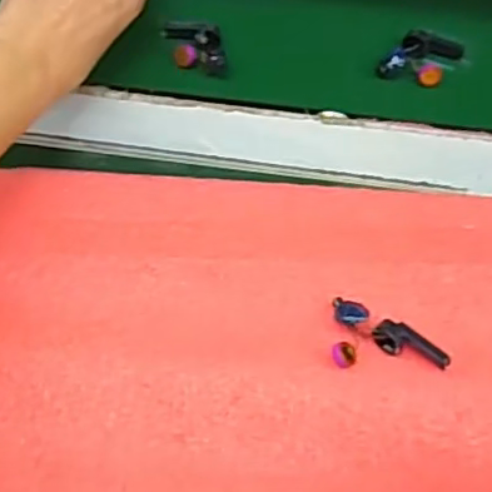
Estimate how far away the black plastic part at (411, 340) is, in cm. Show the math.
Edges: (377, 323), (443, 369)
Actual size ≈ 3.7 cm
Size in pixels = √((443 − 377)² + (369 − 323)²) = 80 px
Focal length ≈ 760 px
Distance from the camera = focal length × actual size / size in pixels = 760 × 3.7 / 80 = 35.1 cm
